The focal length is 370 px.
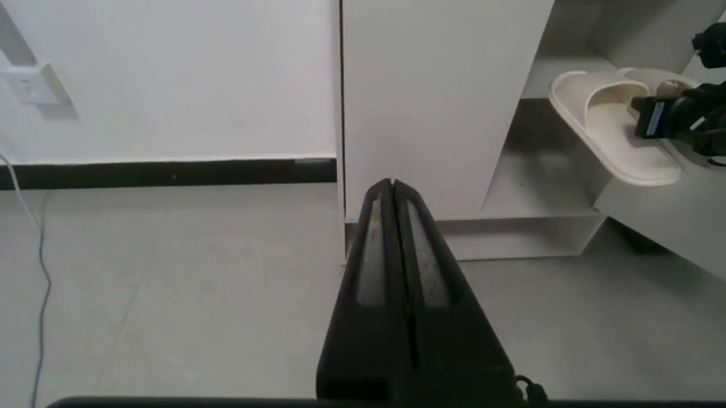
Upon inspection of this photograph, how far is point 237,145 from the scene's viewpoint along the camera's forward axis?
0.706m

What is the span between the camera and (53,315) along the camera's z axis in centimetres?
57.3

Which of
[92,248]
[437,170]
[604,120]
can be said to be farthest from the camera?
[92,248]

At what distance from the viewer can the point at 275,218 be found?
27.81 inches

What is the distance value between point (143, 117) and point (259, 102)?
0.210 metres

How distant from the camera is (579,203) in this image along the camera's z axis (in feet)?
1.902

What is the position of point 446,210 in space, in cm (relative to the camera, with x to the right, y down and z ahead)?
(12.8, 0.4, 55.2)

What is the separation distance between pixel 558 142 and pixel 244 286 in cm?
61.6

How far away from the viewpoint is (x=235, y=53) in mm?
589

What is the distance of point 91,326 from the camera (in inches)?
22.15

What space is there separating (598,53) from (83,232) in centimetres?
94.3

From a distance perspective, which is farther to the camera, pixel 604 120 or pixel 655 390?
pixel 655 390

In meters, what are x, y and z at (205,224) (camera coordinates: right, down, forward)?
(-0.293, 0.033, 0.692)

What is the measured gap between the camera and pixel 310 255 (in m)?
0.659

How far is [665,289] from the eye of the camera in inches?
25.35

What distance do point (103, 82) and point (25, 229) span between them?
1.067ft

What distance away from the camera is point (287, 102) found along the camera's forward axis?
0.653 m

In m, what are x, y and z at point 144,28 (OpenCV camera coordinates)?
(-0.330, -0.273, 0.554)

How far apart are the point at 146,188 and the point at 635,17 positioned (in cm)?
87.7

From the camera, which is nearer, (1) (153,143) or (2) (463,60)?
(2) (463,60)

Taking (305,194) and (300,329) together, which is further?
(305,194)

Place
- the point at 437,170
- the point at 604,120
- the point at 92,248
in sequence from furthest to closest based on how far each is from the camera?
the point at 92,248, the point at 437,170, the point at 604,120

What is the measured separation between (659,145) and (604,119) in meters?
0.055
